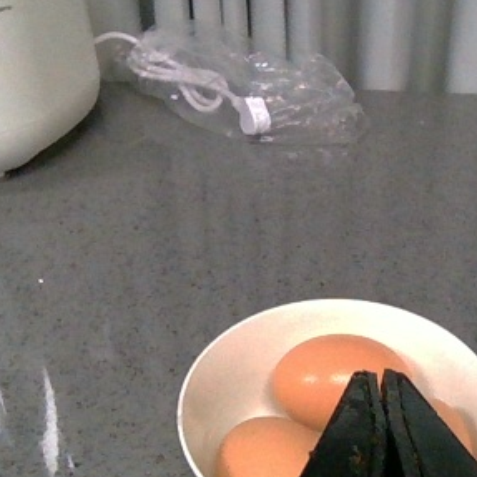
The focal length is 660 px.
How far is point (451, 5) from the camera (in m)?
0.66
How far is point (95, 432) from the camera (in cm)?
28.6
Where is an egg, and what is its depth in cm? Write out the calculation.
Location: (311, 376)
Opposite edges: (279, 403), (386, 346)
Span in the image = √((386 - 279)² + (403 - 346)²) = 121 px
Real span ≈ 4.9 cm
Distance = focal length × real span / span in the image = 660 × 4.9 / 121 = 26.7 cm
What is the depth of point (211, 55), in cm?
60.4
